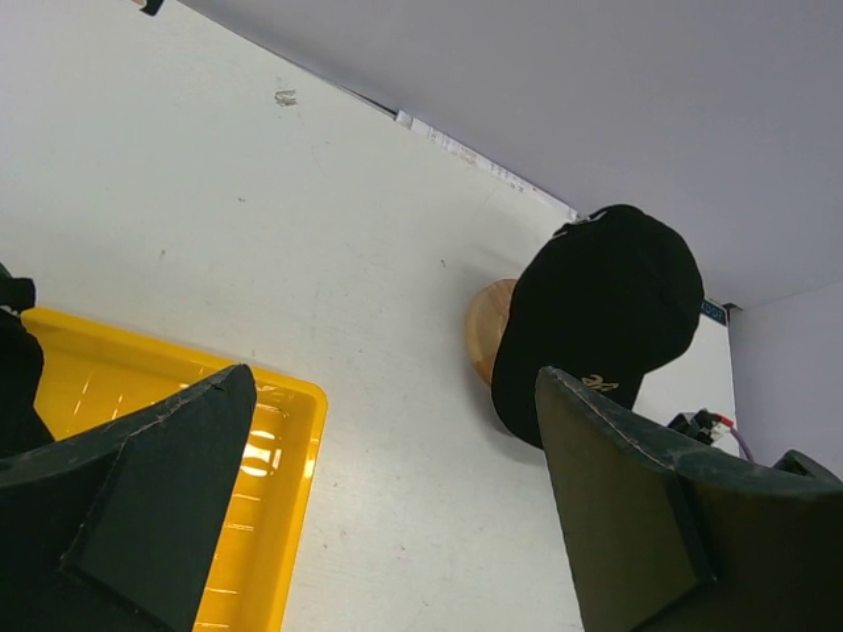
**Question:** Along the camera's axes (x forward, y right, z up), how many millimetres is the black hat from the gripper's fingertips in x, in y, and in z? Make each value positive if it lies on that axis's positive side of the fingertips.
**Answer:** (306, 179, 36)

